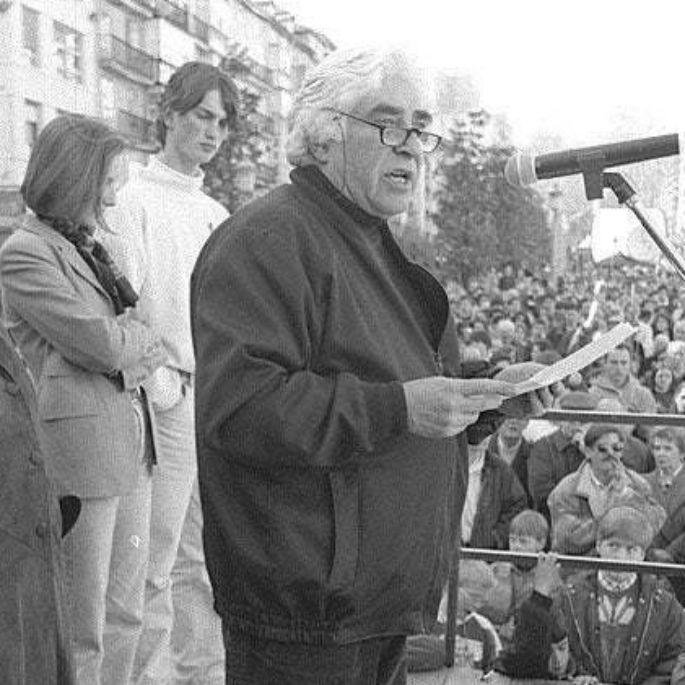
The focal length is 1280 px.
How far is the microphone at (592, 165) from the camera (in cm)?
222.7
